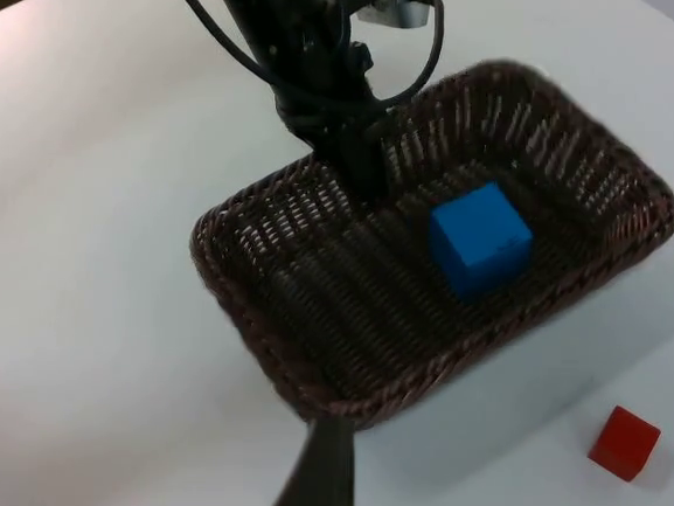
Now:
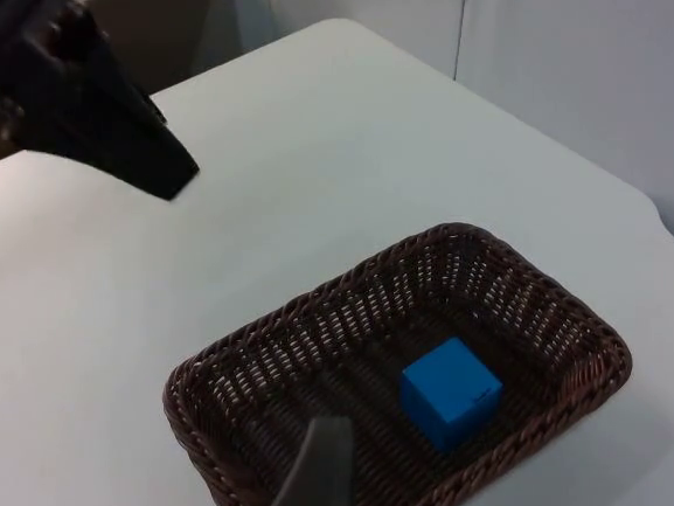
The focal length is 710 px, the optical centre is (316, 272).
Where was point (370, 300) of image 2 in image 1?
[403, 148]
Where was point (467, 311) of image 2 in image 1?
[507, 159]
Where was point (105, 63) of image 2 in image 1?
moved
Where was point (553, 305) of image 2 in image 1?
[600, 155]
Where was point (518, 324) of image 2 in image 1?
[560, 175]
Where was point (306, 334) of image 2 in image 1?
[335, 183]
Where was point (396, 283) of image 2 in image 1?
[431, 128]
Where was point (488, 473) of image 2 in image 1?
[521, 325]
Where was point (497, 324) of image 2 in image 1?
[537, 174]
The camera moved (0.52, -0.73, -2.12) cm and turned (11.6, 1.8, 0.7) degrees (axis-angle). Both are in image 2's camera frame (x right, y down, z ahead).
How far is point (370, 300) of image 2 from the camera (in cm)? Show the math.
Match in image 1: (403, 148)
Lens distortion: small
Without the rotation = (403, 148) rotated by (-11.6, -1.8, -0.7) degrees = (379, 292)
Disparity in x = 379 - 370 = 9 px, too small to triangulate
Depth: about 57.9 cm
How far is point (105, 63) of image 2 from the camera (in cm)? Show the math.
Match in image 1: it moved, so can't triangulate
Depth: about 27.2 cm
